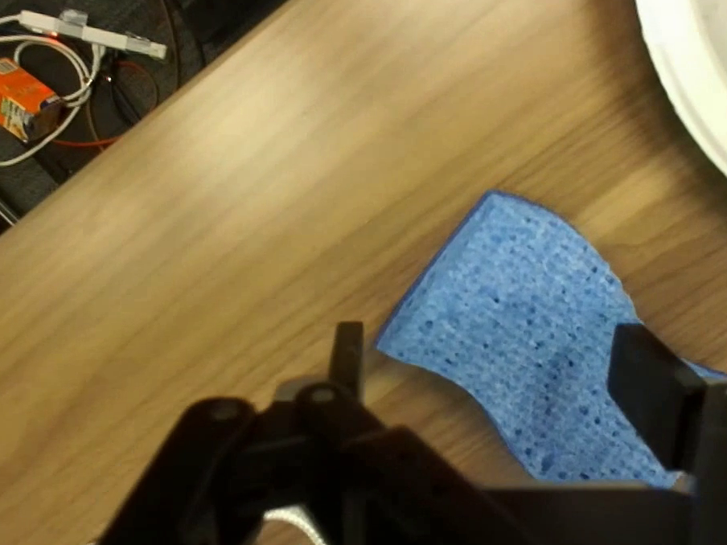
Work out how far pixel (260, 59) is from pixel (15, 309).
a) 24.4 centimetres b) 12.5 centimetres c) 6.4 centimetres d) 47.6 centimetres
b)
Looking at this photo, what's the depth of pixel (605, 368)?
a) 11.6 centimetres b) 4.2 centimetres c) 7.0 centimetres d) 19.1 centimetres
d)
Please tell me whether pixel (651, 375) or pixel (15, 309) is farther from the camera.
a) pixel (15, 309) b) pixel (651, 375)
a)
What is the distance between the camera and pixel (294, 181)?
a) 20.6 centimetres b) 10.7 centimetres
a)
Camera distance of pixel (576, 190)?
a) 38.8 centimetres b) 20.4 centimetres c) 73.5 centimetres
b)
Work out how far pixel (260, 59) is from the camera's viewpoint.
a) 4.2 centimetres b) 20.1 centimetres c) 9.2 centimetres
b)
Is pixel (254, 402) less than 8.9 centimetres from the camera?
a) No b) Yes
a)
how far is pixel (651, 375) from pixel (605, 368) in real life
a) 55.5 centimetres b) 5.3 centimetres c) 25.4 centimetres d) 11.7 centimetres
b)
